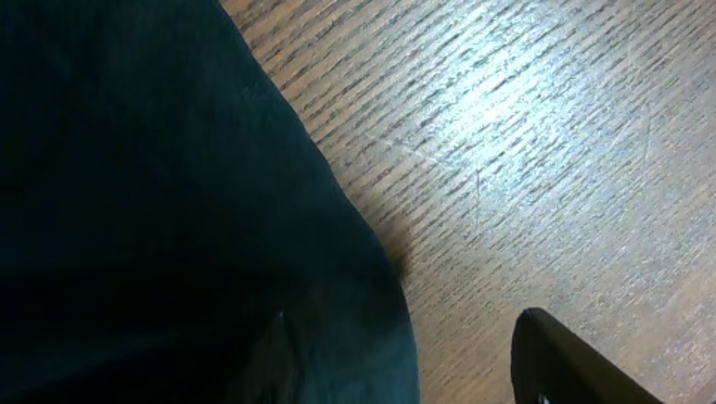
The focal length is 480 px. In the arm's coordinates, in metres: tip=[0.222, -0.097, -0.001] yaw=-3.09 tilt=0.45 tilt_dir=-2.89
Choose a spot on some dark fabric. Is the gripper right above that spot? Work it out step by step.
Dark fabric: pixel (167, 307)
Where the gripper would land: (377, 325)
Gap right in the picture ≈ -0.039 m
Gap up in the picture ≈ 0.015 m
Picture right, in the arm's axes = (cos(yaw), sin(yaw)) = (cos(-3.09), sin(-3.09)) = (-0.999, -0.052)
Picture up, in the arm's axes = (-sin(yaw), cos(yaw)) = (0.052, -0.999)
Move = gap right * picture right + gap up * picture up = -0.039 * (-0.999, -0.052) + 0.015 * (0.052, -0.999) = (0.040, -0.013) m
New position = tip + move = (0.222, -0.097) + (0.040, -0.013) = (0.262, -0.110) m
Distance to move = sqrt(0.040^2 + (-0.013)^2) = 0.042 m
Lined up (within 0.02 m)? 0.042 >= 0.02, so no
